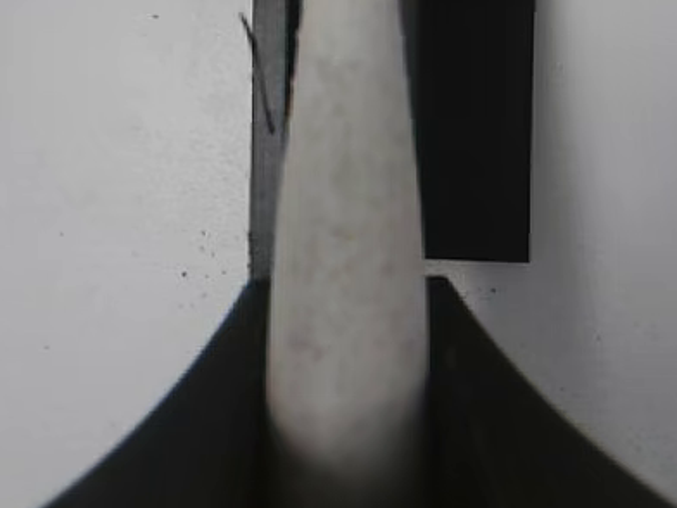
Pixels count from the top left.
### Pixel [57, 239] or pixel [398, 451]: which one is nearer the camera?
Should be pixel [398, 451].

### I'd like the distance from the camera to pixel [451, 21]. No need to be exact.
Depth: 23 cm.

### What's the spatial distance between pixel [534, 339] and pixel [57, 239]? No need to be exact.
Close to 14 cm.

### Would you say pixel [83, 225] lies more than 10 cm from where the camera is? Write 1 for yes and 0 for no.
1

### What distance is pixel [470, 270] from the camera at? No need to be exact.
Maybe 24 cm.

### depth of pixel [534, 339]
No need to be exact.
Looks like 24 cm.

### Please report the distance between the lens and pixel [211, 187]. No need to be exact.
Estimated at 25 cm.

